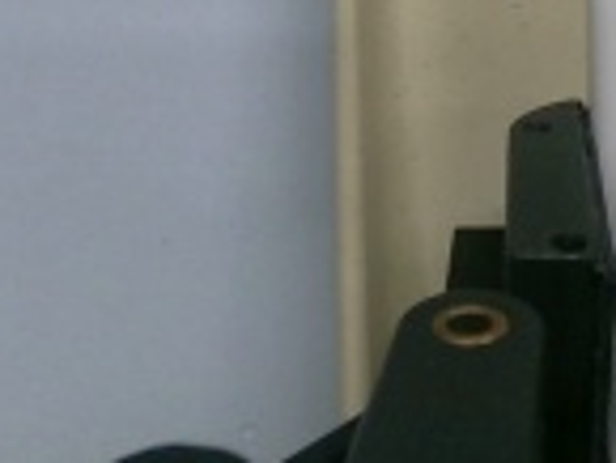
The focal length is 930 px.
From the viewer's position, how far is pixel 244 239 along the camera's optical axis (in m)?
0.12

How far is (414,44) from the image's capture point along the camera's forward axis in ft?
0.41

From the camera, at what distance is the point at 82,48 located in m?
0.13

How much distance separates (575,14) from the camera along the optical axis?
0.13 meters

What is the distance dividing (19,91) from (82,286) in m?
0.03

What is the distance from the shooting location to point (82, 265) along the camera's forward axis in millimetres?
118

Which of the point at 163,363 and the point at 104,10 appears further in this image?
the point at 104,10

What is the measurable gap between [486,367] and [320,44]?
2.93 inches

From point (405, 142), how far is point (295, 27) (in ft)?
0.08

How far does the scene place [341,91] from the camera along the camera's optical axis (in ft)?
0.38

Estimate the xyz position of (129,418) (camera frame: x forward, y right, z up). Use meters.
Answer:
(0.110, -0.018, -0.020)

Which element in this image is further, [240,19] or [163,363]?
[240,19]

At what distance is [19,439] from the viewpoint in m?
0.11

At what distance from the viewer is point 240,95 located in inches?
5.00

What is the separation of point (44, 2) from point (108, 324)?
49 mm

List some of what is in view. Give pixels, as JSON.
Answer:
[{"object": "chopstick", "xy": [609, 2]}]

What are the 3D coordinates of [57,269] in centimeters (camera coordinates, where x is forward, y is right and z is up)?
(11.8, -2.8, -0.4)

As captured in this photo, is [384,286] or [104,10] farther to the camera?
[104,10]
